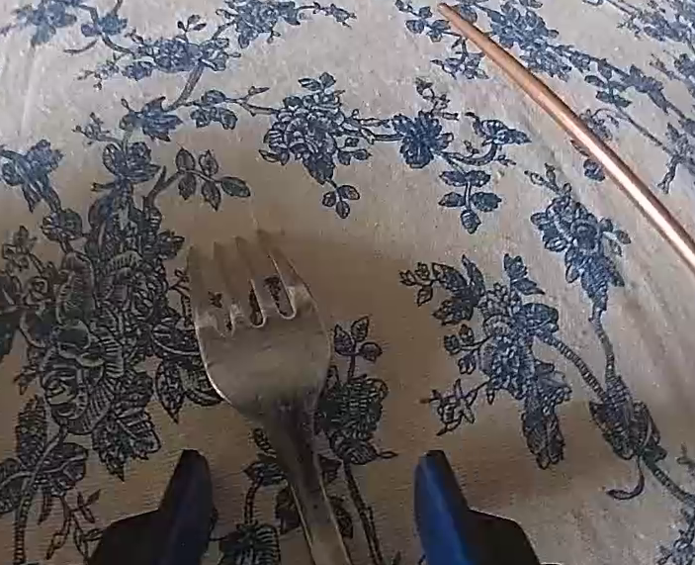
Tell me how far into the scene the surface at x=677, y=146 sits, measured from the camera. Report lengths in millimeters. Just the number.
202
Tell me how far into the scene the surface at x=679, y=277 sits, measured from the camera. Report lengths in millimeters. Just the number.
168
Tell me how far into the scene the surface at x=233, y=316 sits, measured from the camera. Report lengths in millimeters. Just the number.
130
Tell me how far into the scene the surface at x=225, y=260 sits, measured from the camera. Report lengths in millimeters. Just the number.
150
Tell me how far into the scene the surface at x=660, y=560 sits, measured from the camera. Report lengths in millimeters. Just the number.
122
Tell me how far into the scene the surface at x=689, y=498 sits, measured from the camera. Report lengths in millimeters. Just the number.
130
